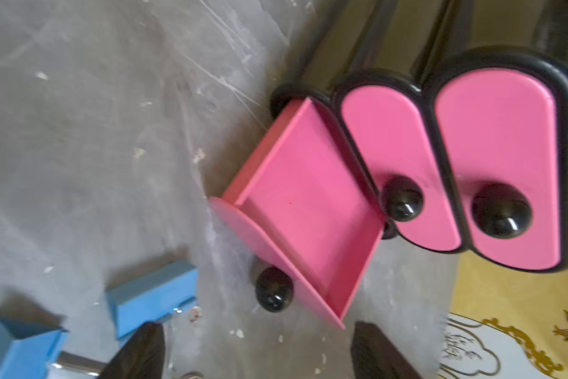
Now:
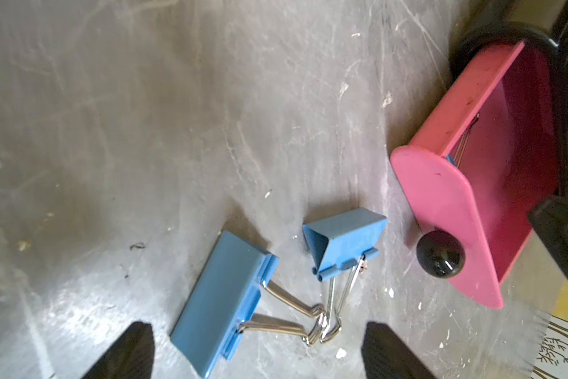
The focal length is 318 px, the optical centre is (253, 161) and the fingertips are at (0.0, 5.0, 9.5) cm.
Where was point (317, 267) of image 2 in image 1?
[116, 332]
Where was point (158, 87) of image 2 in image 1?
out of view
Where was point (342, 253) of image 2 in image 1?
[152, 310]
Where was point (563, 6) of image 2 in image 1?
[341, 68]
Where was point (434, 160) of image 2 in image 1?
[230, 208]
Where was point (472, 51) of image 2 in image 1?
[282, 104]
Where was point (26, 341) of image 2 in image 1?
out of view
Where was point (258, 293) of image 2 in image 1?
[46, 371]
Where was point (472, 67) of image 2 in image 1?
[280, 117]
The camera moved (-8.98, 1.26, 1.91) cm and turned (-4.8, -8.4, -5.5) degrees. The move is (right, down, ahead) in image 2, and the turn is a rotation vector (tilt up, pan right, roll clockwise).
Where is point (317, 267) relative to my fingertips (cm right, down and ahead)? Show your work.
In image 1: (116, 332)
Lens distortion: small
With the camera's turn undone = (116, 332) rotated by (4.8, 8.4, 5.5) degrees = (159, 281)
Parallax in x = 159 - 317 = -158 px
Pixels from centre = 159 - 253 = -94 px
Depth = (focal length * move right - pixels from centre * move ahead) / parallax = (318 * (-8.98) - (-94) * 1.91) / (-158) = (-2855.64 - (-179.54)) / (-158) = -2676.1 / (-158) = 16.9 cm
Right of the camera ~ 3.4 cm
Down from the camera ~ 5.3 cm
From the fingertips = (right, down, depth) - fingertips = (3.4, 5.3, 16.9) - (0.0, 5.0, 9.5) = (3.4, 0.3, 7.4) cm
Would the fingertips close on that exact spot? no
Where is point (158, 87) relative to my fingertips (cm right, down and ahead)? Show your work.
In image 1: out of view, so can't triangulate
Depth ~ 12.1 cm
Right of the camera ~ -3.6 cm
Down from the camera ~ -2.6 cm
From the fingertips = (right, down, depth) - fingertips = (-3.6, -2.6, 12.1) - (0.0, 5.0, 9.5) = (-3.6, -7.6, 2.6) cm
Would the fingertips close on that exact spot? no
